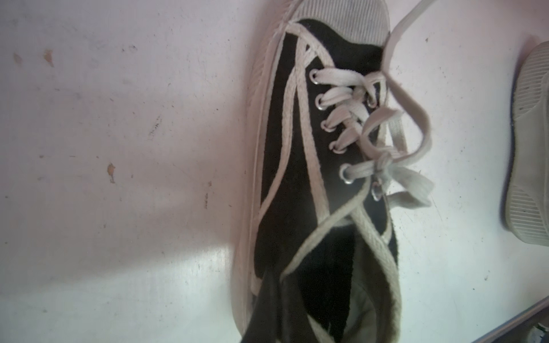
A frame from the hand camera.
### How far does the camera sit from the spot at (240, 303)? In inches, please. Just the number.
5.4

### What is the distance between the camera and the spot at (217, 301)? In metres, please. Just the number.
0.140

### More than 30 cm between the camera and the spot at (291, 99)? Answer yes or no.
No.

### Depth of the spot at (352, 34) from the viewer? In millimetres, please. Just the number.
126

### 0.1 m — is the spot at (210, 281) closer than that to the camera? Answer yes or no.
No.

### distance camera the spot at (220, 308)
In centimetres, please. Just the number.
14.1

